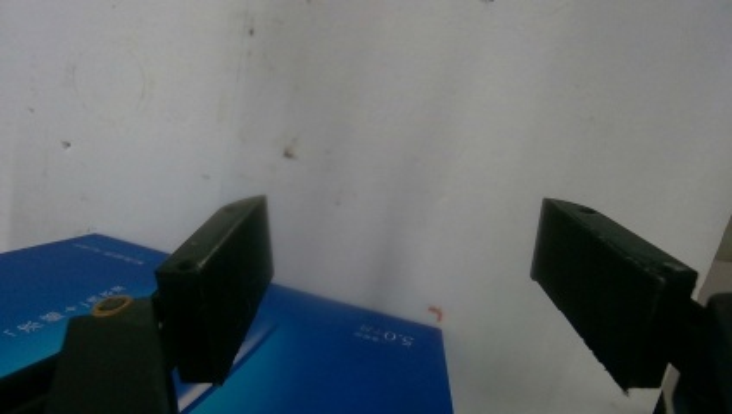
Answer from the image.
**Camera-wise, the spot at pixel 2,166 or the carton seen at 346,354, which is closer?**
The carton seen at 346,354

**Find the depth of the spot at pixel 430,168. Use centimeters. No need to be exact.**
Roughly 22 cm

**How far is the spot at pixel 54,38 from me, looking through this camera in centimeters? No need to be exact.**
Roughly 24 cm

**Please tell me the depth of the spot at pixel 418,254 as seen from the camera. Use centimeters. No need to be exact.**
Roughly 23 cm

**In terms of distance from the camera, does the spot at pixel 679,225 exceed the spot at pixel 118,232? (Y/N)**
N

